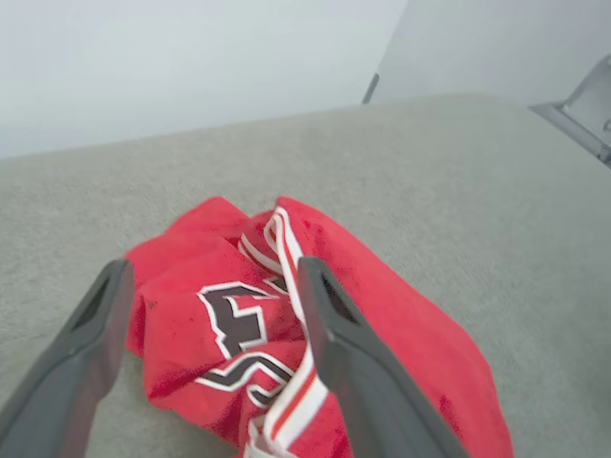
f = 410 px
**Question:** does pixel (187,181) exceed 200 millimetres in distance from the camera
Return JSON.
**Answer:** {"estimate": true}

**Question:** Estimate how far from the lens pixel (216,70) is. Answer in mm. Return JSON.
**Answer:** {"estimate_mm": 532}

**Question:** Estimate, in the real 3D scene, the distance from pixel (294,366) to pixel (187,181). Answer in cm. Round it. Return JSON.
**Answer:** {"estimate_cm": 19}

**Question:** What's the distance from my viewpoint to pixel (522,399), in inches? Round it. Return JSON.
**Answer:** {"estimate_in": 12}

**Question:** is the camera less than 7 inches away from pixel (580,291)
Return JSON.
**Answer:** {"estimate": false}

